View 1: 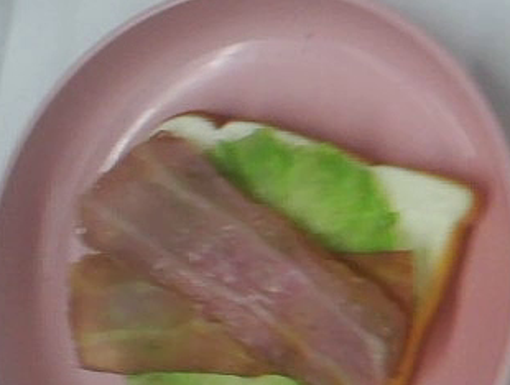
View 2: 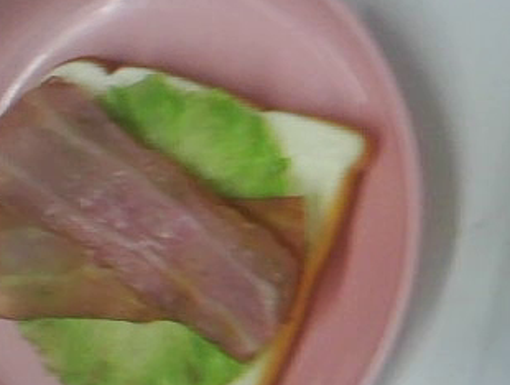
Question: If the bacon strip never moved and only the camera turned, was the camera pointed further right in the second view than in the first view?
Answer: Yes.

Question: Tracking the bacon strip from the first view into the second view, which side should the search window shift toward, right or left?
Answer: Left.

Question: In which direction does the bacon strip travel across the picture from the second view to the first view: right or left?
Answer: Right.

